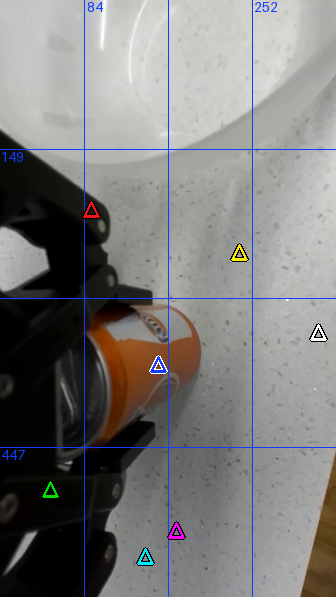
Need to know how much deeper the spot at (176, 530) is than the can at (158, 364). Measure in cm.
8.0

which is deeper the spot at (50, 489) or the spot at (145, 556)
spot at (145, 556)

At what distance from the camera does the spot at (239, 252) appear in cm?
20.3

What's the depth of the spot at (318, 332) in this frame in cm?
18.8

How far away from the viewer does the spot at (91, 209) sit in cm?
11.1

